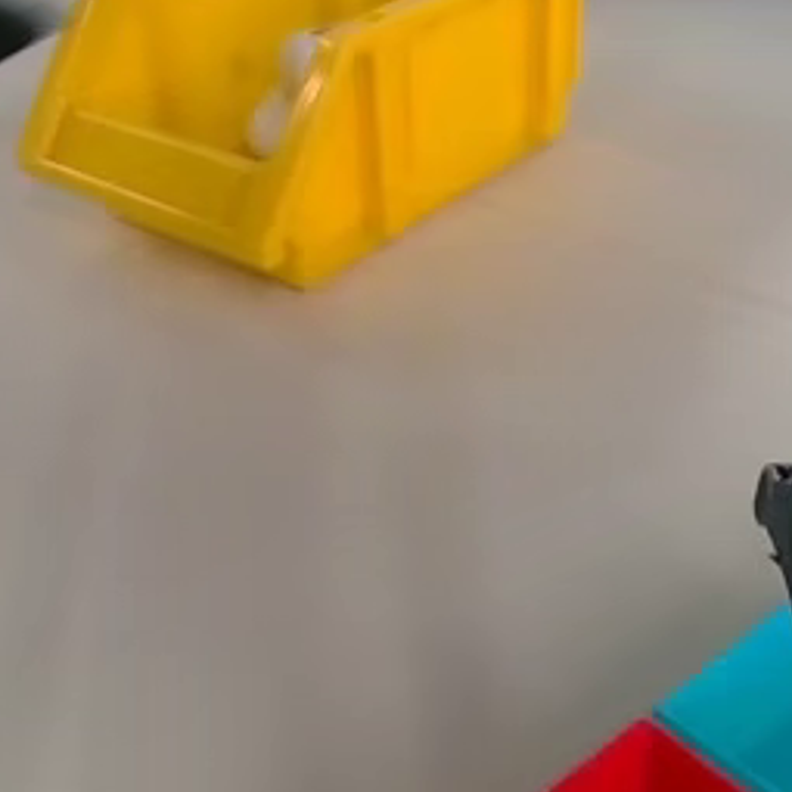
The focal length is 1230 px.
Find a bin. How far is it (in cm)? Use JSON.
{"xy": [439, 4], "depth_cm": 36.9}
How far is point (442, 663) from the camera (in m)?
0.258
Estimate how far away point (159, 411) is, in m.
0.344
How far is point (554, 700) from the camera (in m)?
0.247
